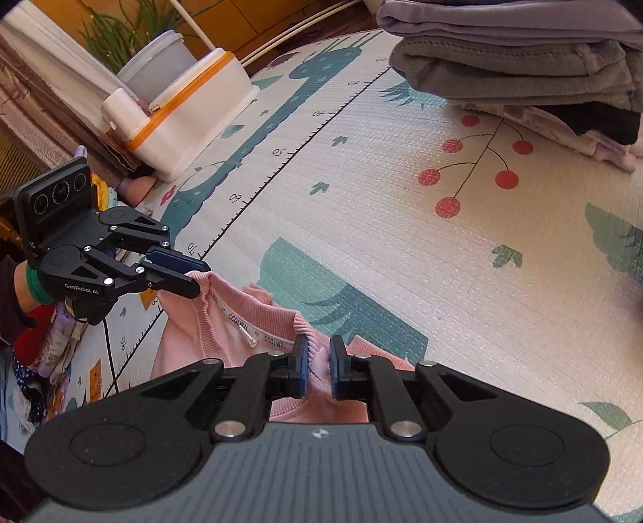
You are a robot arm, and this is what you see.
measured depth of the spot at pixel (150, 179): 75.8 centimetres
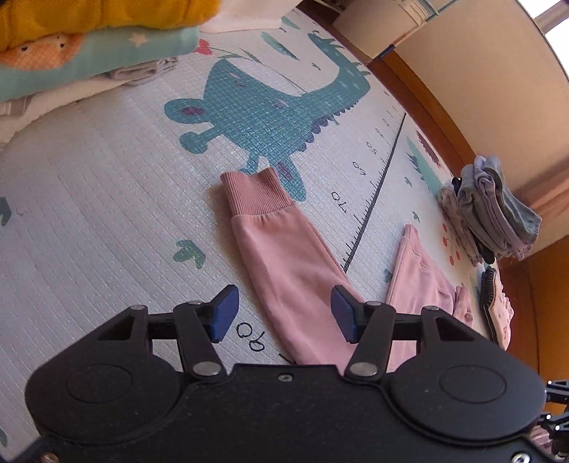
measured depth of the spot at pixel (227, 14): 34.3 centimetres
